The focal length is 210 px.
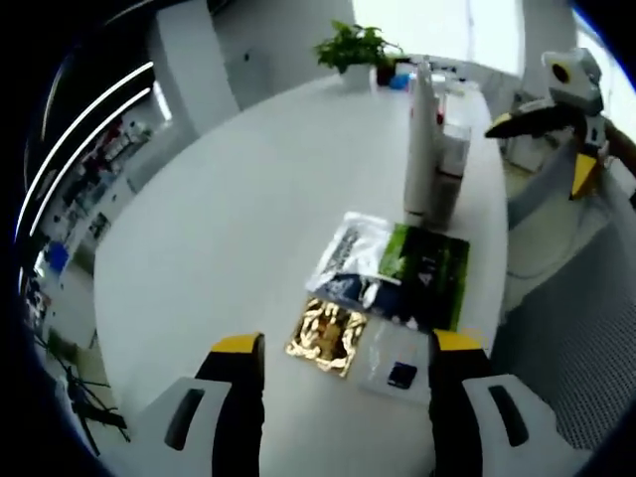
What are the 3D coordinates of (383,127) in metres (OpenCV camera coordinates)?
(0.106, -0.281, 0.443)

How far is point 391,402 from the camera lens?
0.460 feet

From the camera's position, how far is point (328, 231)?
0.871 ft

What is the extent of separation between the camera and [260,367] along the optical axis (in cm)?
8.4

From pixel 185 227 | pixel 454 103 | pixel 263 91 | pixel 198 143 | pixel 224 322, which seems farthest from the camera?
pixel 263 91

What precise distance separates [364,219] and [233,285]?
7.36 inches

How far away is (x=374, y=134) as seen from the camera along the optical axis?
1.382ft

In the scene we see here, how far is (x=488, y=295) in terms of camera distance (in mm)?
180

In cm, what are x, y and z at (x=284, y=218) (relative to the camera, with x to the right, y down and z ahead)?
(-7.7, -3.8, 29.3)

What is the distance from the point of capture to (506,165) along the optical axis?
1.411m

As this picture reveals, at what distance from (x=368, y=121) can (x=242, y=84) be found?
9.978 feet

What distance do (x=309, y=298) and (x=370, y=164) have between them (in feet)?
0.821

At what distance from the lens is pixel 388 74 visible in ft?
2.412

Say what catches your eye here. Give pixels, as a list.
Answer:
- mesh chair (566,328)
- potted plant (358,48)

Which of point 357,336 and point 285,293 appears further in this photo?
point 285,293

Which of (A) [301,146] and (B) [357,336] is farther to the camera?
(A) [301,146]

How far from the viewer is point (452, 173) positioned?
0.570ft

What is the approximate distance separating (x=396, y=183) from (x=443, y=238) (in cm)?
12.0
